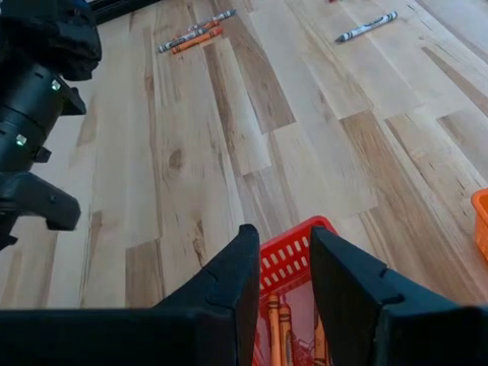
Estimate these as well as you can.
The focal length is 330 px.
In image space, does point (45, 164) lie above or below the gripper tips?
above
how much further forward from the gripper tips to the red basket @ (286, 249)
approximately 12.6 centimetres
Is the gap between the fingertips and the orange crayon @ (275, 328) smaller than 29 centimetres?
yes
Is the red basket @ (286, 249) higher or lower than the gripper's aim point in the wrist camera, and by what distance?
8.3 centimetres down
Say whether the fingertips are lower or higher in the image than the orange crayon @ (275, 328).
higher
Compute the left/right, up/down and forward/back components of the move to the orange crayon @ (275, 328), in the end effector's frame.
0.3 centimetres right, 14.4 centimetres down, 10.7 centimetres forward
